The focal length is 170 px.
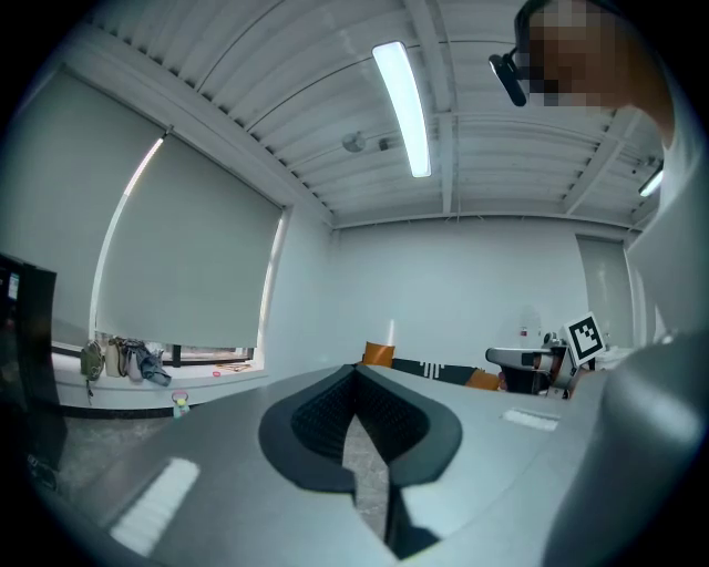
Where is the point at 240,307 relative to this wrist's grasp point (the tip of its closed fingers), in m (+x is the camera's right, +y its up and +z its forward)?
(-1.321, -0.238, 1.604)

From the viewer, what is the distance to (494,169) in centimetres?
142.5

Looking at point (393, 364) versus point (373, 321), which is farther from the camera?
point (373, 321)

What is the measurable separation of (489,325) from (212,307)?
3.268 meters

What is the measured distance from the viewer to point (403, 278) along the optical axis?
2.427m

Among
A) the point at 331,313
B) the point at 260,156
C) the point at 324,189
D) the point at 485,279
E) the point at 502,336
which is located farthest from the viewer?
the point at 331,313

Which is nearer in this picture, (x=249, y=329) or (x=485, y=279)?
(x=249, y=329)

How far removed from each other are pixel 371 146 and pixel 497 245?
2156mm

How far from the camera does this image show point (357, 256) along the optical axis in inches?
111.49

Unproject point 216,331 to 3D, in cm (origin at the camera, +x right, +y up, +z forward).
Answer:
(-145.4, -52.4, 143.6)

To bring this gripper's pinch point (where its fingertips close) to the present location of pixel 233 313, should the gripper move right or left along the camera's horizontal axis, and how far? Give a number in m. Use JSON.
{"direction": "left", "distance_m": 1.365}

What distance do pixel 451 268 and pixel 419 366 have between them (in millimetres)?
1413

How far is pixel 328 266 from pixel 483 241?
2554 mm

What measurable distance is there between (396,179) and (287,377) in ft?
10.181

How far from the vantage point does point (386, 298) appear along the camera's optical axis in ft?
8.068

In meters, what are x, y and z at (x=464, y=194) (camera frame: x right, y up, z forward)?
(1.572, 1.254, 1.957)

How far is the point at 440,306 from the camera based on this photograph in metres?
2.127

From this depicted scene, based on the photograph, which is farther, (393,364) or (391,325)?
(391,325)

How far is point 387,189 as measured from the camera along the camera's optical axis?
2.208 meters

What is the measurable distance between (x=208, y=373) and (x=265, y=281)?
1253mm

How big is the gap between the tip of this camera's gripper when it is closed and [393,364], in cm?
230.2

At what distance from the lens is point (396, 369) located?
2.031 m

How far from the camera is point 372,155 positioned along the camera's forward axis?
1667 millimetres

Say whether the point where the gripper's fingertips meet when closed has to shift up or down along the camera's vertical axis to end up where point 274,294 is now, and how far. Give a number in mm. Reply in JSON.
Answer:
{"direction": "down", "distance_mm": 92}

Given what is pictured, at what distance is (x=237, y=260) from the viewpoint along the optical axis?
66.08 inches

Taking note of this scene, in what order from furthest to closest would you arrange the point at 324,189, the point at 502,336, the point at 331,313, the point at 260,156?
the point at 331,313 > the point at 324,189 > the point at 502,336 > the point at 260,156

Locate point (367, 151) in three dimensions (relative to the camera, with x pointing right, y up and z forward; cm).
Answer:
(15.0, 149.5, 160.8)
